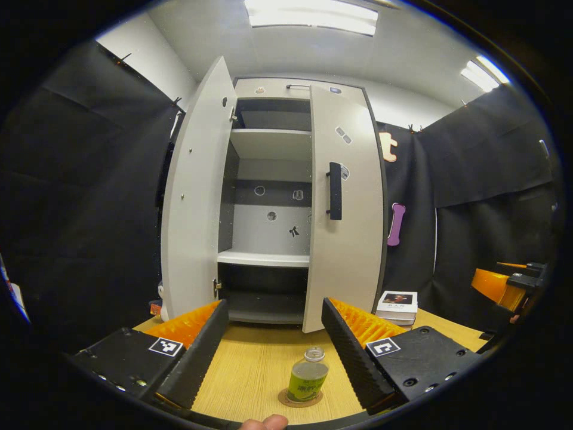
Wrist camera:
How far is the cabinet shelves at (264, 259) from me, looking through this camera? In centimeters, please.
48 cm
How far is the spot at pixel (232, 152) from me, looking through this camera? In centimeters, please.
62 cm
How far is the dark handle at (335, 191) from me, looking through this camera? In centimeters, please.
40 cm
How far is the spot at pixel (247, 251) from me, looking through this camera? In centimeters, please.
73 cm
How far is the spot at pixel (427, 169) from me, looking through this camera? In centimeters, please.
99 cm
